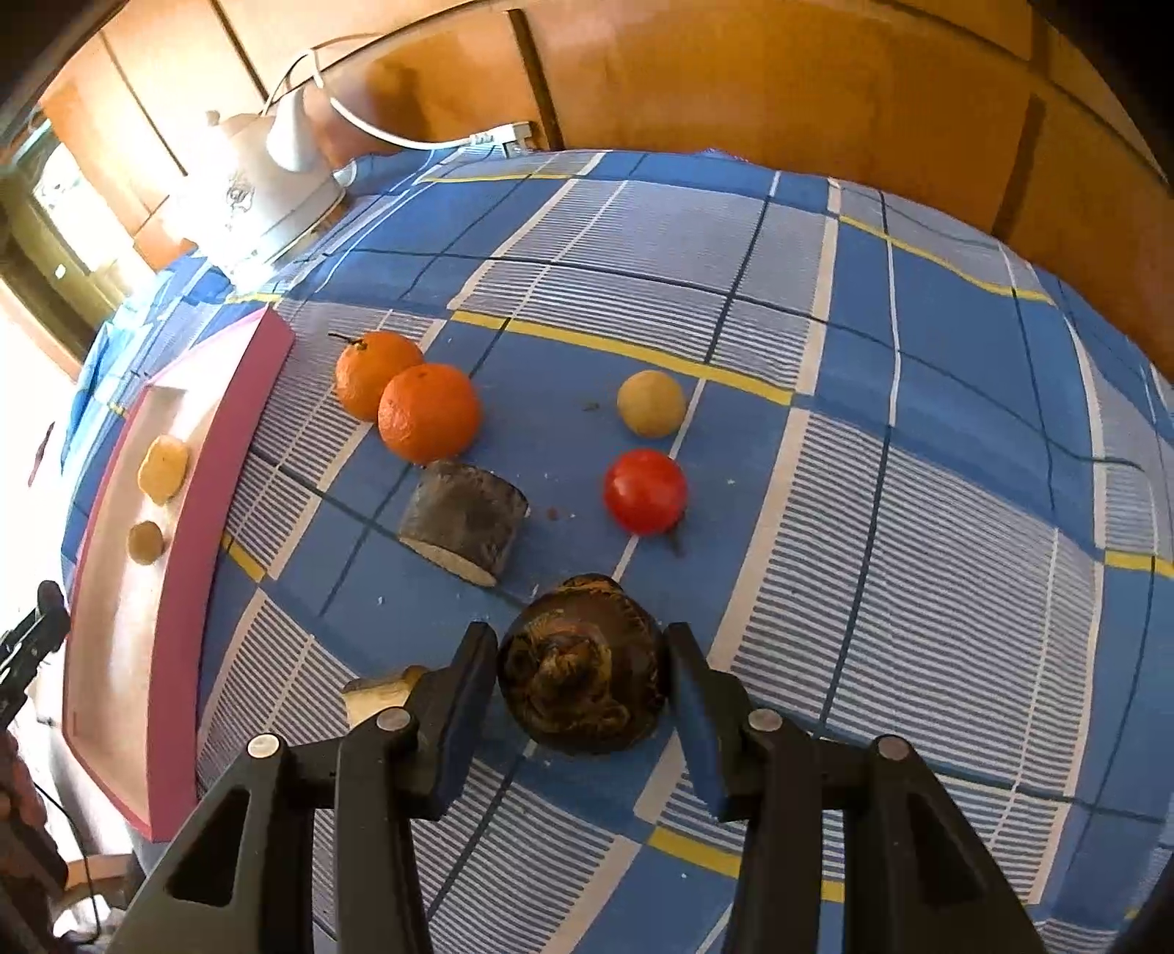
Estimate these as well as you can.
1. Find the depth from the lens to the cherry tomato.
132 mm
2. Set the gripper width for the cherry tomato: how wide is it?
26 mm
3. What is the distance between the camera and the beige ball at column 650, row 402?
149 mm
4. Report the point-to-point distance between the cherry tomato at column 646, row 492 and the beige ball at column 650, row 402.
36 mm
